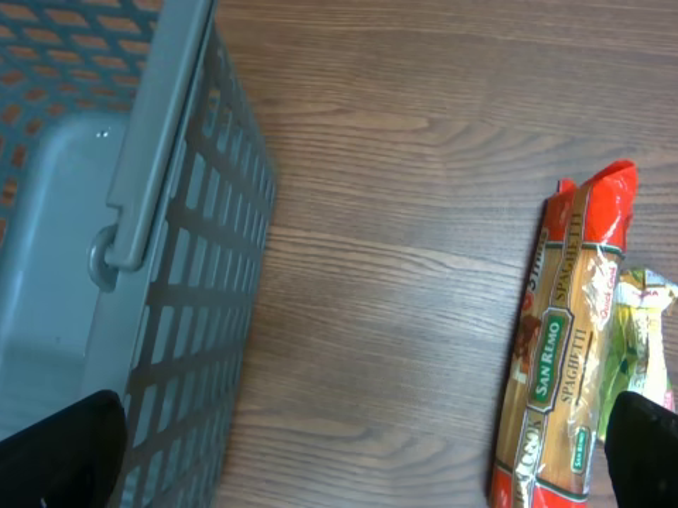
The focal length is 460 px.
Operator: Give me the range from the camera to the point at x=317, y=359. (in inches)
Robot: about 16.1 inches
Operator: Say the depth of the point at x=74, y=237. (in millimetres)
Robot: about 449 millimetres
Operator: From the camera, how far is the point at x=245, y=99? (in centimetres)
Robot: about 28.6 centimetres
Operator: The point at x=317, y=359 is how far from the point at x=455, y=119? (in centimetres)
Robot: about 25.4 centimetres
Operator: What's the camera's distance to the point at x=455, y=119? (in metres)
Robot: about 0.422 metres
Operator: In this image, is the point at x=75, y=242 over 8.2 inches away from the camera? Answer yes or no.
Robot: yes
